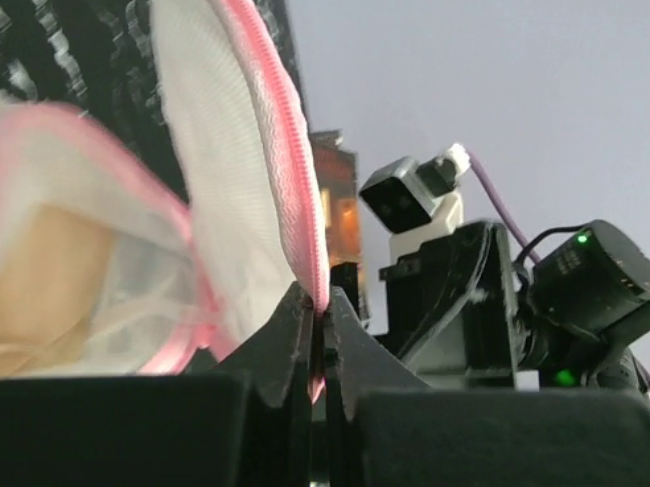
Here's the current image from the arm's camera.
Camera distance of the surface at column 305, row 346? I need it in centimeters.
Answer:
10.0 cm
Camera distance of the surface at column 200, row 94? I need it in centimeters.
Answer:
15.5 cm
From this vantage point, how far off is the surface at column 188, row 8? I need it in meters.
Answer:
0.135 m
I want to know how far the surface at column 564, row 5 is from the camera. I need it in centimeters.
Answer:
60.2 cm
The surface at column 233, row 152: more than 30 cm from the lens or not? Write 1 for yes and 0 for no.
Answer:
0
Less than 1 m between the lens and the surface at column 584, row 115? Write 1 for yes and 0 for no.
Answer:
1
